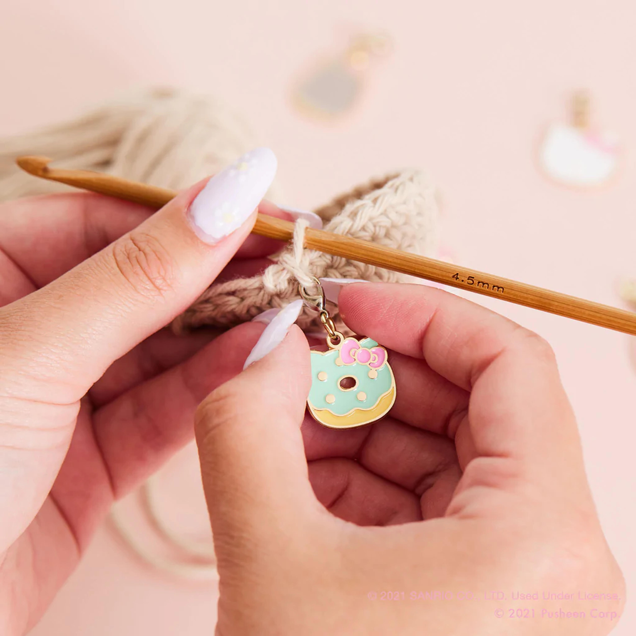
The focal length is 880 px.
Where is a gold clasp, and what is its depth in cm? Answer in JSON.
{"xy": [322, 309], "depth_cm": 16.9}
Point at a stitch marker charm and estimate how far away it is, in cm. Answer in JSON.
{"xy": [347, 376], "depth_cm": 16.6}
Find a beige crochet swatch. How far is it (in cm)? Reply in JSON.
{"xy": [347, 215], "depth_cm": 17.4}
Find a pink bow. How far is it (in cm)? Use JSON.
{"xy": [362, 354], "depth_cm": 16.7}
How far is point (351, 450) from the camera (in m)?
0.174
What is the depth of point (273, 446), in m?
0.138
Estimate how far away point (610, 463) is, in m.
0.225
